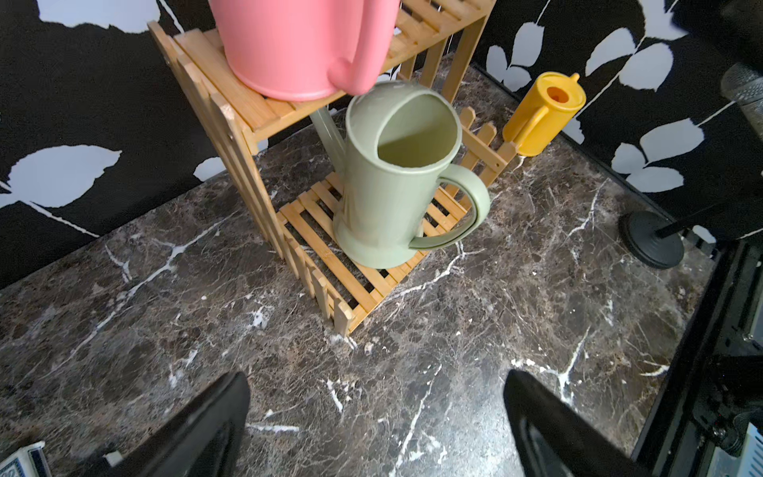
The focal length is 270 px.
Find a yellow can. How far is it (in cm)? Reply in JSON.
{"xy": [554, 98], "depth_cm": 50.4}
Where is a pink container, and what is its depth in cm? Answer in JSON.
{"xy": [303, 48], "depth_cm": 15.1}
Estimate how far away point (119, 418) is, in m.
0.316
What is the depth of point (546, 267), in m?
0.470
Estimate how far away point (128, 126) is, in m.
0.342
